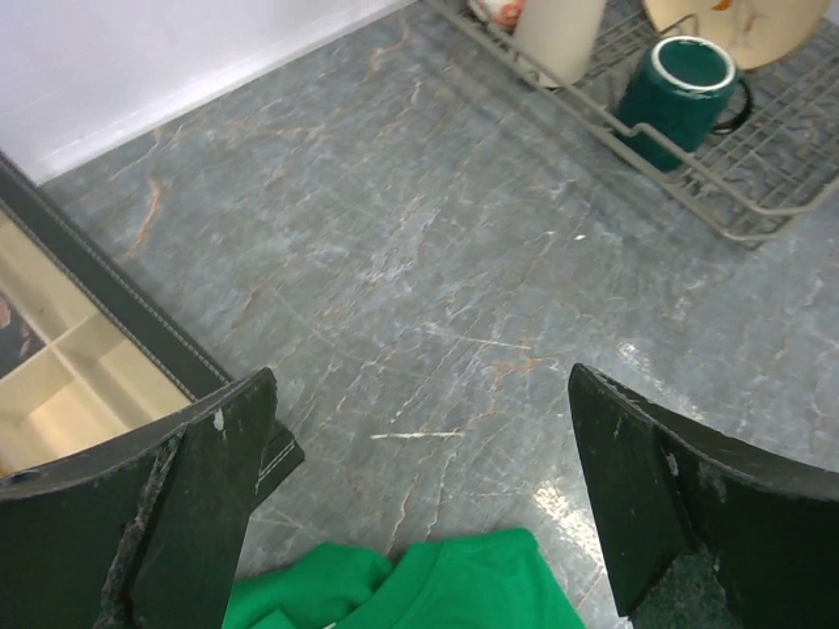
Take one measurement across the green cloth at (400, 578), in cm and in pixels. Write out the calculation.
Actual size ≈ 19.6 cm
Edge pixels: (244, 578), (556, 578)
Apparent size = 556 - 244 = 312 px
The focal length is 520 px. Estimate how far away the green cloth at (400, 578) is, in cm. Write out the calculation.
Depth = focal length × actual size / apparent size = 520 × 19.6 / 312 = 32.7 cm
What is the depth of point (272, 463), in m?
0.315
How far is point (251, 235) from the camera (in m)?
0.445
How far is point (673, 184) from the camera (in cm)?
48.1
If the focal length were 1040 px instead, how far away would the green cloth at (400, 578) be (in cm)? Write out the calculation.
Depth = focal length × actual size / apparent size = 1040 × 19.6 / 312 = 65.3 cm
